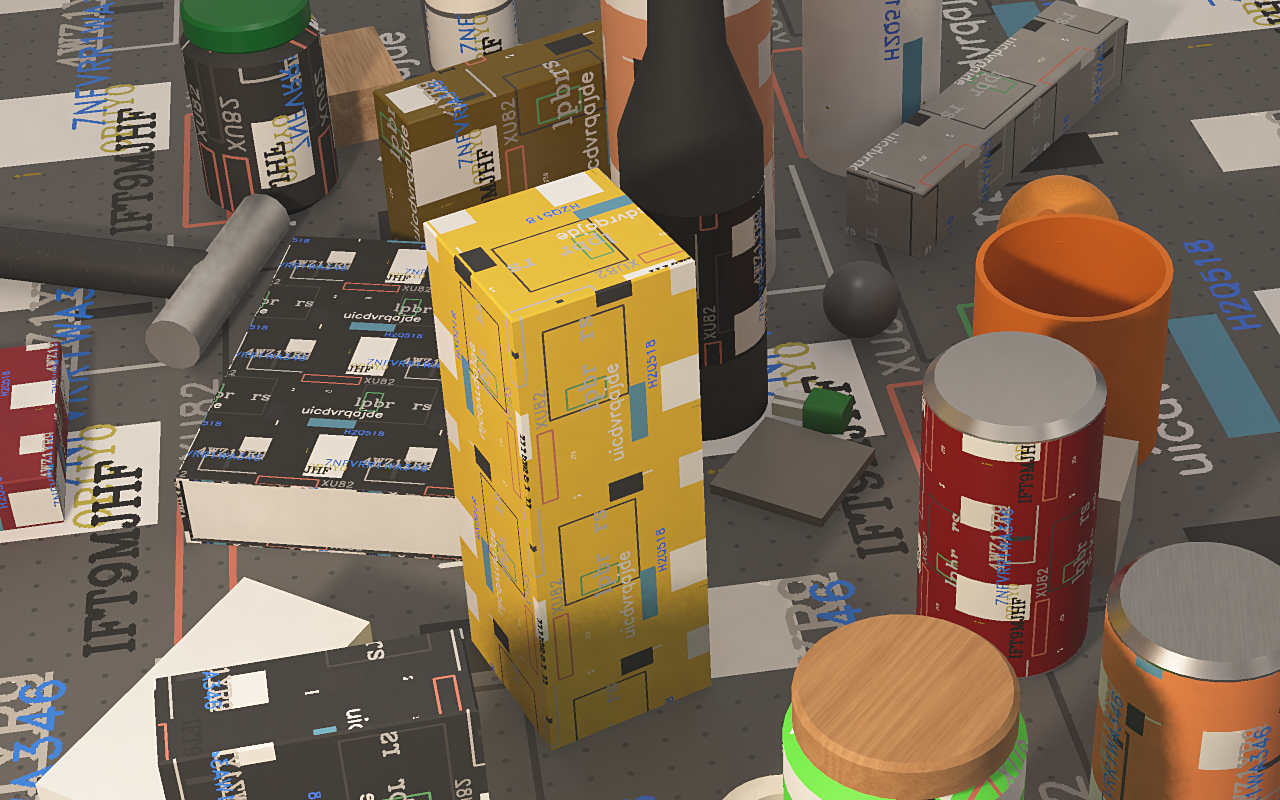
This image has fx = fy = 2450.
From where the camera sits, does the can at (1011, 494) lie nearer than the box at (984, 129)?
A) Yes
B) No
A
depth check: the plug at (815, 409) beyond the spot at pixel (1090, 387)?
A) Yes
B) No
A
Please tell me whether the spot at pixel (213, 139) or the spot at pixel (829, 460) is farther from the camera.
A) the spot at pixel (213, 139)
B) the spot at pixel (829, 460)
A
At what distance from the camera does the ball at (861, 299) appear?
A) 109.4 cm
B) 69.5 cm
A
What's the distance to the spot at pixel (983, 663) from the camera position?
A) 72.4 cm
B) 35.1 cm
A
How far does the spot at pixel (198, 657) lie from the point of view of this shot?
A) 171.5 cm
B) 660.2 cm
C) 336.5 cm
D) 87.4 cm
D
Quick sanity check: the spot at pixel (733, 306) more than 200 cm out from the camera?
A) Yes
B) No
B
Distance, the can at (1011, 494) to the ball at (861, 299)?
A) 2.4 cm
B) 23.6 cm
C) 11.0 cm
D) 5.1 cm
B
